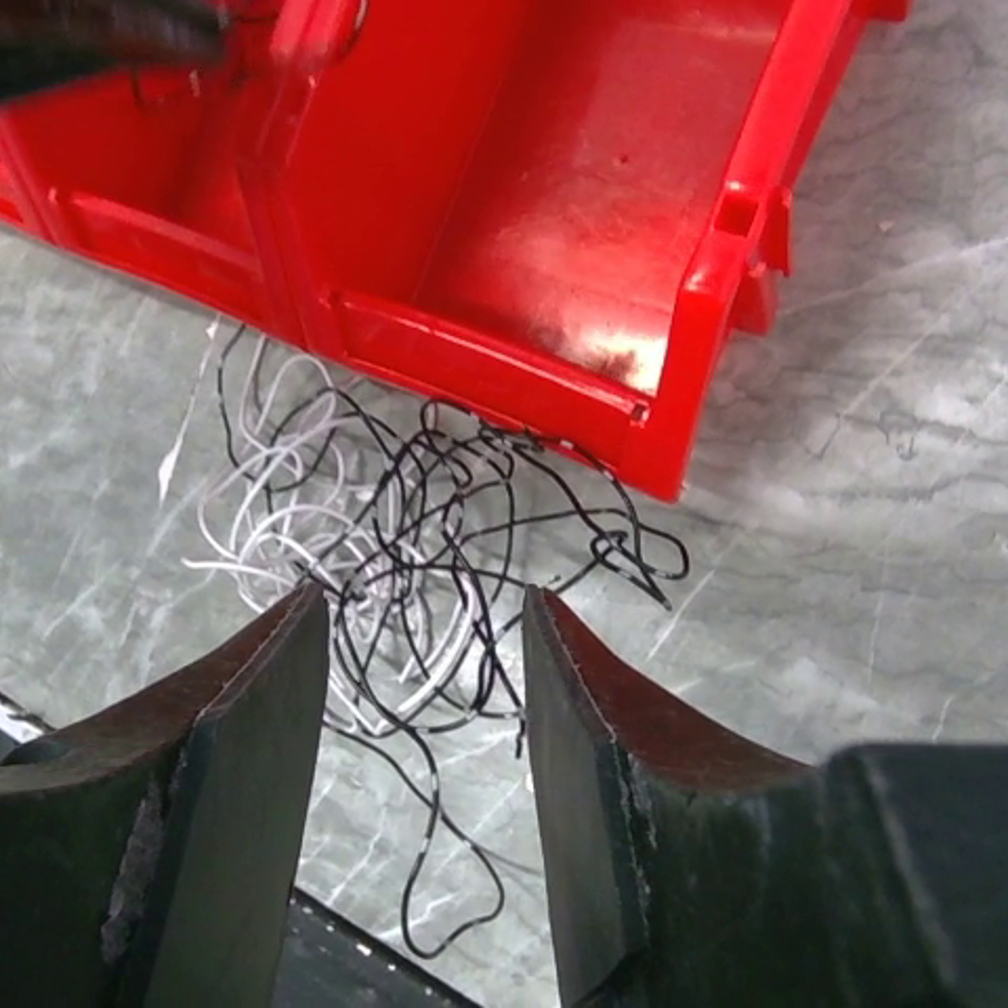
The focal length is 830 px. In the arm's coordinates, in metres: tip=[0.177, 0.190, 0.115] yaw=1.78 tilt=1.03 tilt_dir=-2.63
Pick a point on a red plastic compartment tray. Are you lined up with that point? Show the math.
Red plastic compartment tray: at (513, 208)
Spot straight below the gripper: (596, 591)
Offset right in the picture ~ -0.025 m
Offset up in the picture ~ 0.120 m
Picture right, in the arm's axes = (cos(yaw), sin(yaw)) = (cos(1.78), sin(1.78)) = (-0.208, 0.978)
Picture up, in the arm's axes = (-sin(yaw), cos(yaw)) = (-0.978, -0.208)
Move = offset right * picture right + offset up * picture up = -0.025 * (-0.208, 0.978) + 0.120 * (-0.978, -0.208) = (-0.112, -0.049) m
Goal = tip + move = (0.177, 0.190) + (-0.112, -0.049) = (0.065, 0.141) m
Distance to move = sqrt((-0.112)**2 + (-0.049)**2) = 0.122 m
Lined up (within 0.02 m)? 0.122 >= 0.02, so no
